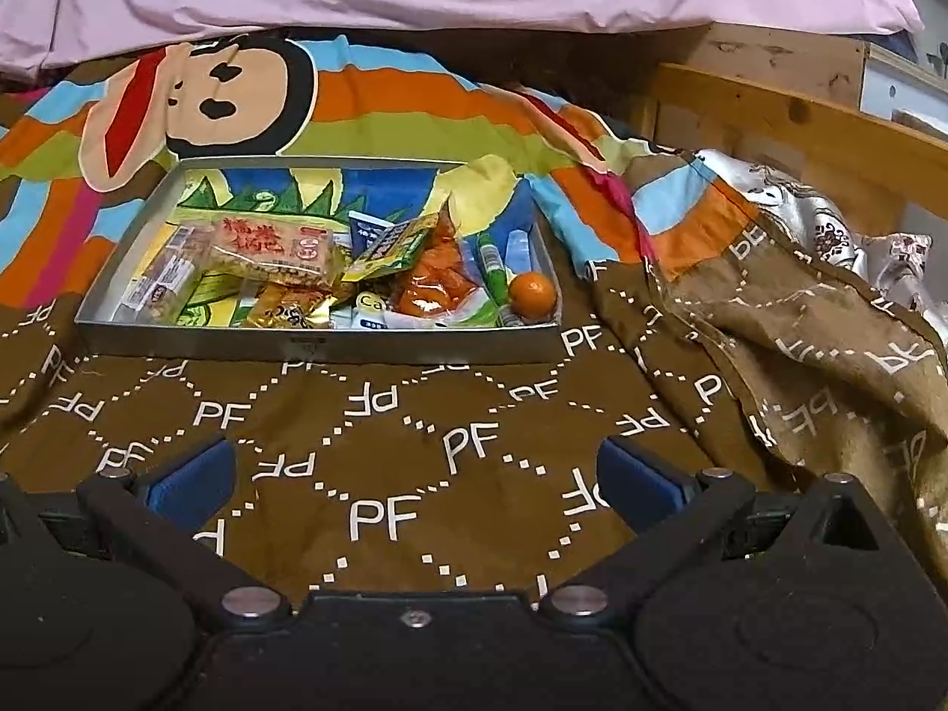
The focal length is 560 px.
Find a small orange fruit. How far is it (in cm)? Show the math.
Location: (532, 293)
Opposite edges: (532, 272), (532, 320)
Apparent size = 320 − 272 = 48 px
Physical size ≈ 3.4 cm
Depth = focal length × physical size ÷ apparent size = 560 × 3.4 ÷ 48 = 39.7 cm
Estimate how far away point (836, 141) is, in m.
0.380
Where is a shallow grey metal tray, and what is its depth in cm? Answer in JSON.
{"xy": [524, 344], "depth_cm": 36.8}
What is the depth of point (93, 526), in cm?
7.3
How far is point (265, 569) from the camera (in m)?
0.224
